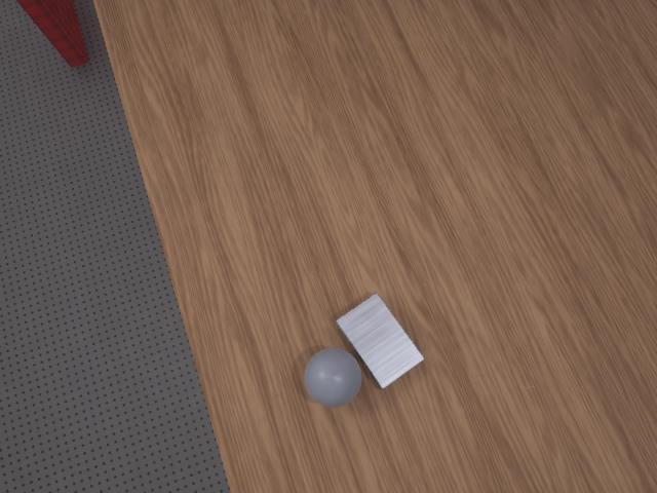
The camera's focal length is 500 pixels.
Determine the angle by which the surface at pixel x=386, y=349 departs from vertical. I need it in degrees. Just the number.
90
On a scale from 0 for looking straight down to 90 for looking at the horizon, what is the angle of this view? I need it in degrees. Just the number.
16
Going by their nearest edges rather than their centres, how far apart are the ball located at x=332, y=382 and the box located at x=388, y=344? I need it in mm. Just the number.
6
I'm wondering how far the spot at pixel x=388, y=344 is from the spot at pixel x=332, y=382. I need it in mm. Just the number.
65
